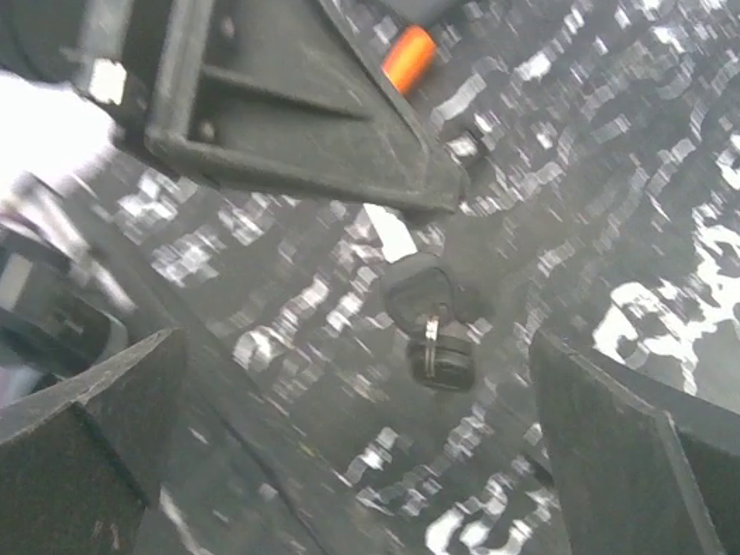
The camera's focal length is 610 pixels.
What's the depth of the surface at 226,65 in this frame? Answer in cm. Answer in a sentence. The z-distance from the camera to the surface at 226,65 is 17.0 centimeters.
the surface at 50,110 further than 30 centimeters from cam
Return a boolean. true
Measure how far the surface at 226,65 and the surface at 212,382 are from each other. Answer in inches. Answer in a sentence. The direct distance between the surface at 226,65 and the surface at 212,382 works out to 13.7 inches.
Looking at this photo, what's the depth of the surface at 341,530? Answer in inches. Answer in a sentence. The surface at 341,530 appears at a camera distance of 14.9 inches.
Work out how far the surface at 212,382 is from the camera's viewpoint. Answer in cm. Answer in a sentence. From the viewpoint of this photo, the surface at 212,382 is 47.7 centimeters away.
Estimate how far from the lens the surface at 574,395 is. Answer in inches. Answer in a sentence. Measured from the camera, the surface at 574,395 is 4.7 inches away.
